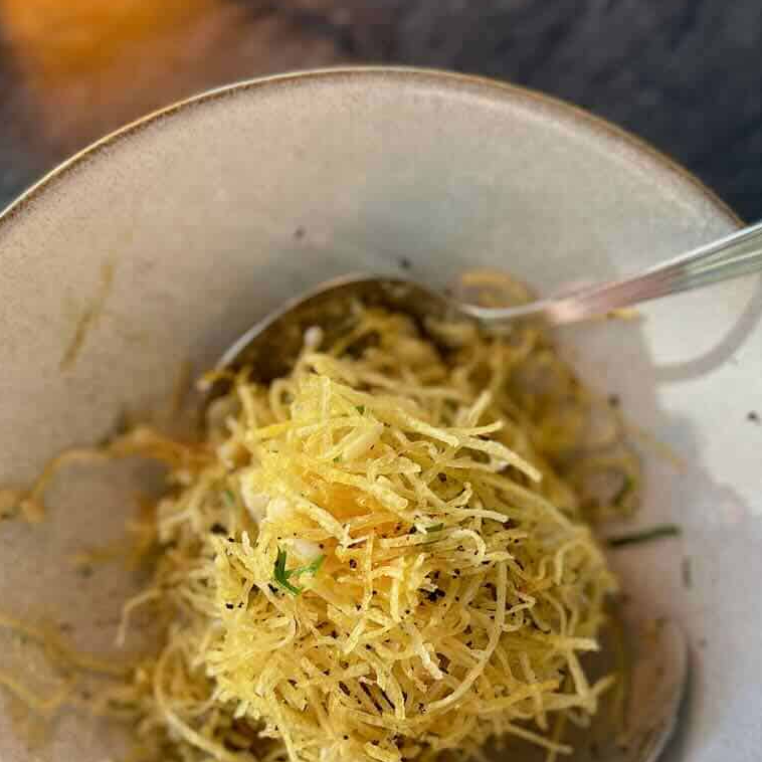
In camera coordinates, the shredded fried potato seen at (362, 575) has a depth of 15.6 in.
